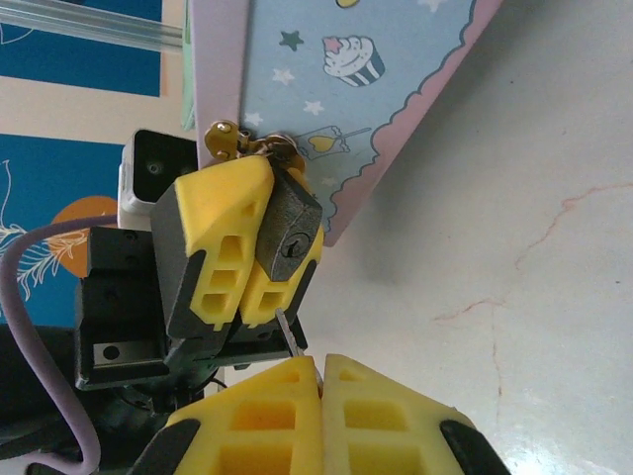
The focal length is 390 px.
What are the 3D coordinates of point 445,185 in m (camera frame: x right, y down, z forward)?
(0.062, -0.024, 0.181)

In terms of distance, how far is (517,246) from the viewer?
0.14 m

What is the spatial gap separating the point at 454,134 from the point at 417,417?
143 millimetres

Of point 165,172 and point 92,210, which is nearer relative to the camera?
point 165,172

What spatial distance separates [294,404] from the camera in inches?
2.77

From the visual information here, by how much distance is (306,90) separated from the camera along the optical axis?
0.12 metres

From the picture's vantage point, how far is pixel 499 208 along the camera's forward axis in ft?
0.50

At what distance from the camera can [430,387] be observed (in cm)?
18.8

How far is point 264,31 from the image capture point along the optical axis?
10.7 cm

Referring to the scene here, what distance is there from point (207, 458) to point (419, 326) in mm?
159

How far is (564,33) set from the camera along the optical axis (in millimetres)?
128

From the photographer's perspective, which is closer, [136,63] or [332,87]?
[332,87]

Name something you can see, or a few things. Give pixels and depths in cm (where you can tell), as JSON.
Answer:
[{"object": "key", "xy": [288, 332]}, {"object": "padlock", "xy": [289, 231], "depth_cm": 12.8}, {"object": "light-blue cartoon tin", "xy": [326, 99], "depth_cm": 12.7}]

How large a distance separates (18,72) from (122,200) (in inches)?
28.76

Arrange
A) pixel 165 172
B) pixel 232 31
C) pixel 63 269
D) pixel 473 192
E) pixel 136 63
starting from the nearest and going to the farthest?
pixel 232 31 → pixel 473 192 → pixel 165 172 → pixel 63 269 → pixel 136 63

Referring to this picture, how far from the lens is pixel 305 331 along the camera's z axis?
351 millimetres

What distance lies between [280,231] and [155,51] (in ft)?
2.74

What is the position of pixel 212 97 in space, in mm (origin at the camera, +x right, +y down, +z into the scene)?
(-33, -46, 128)
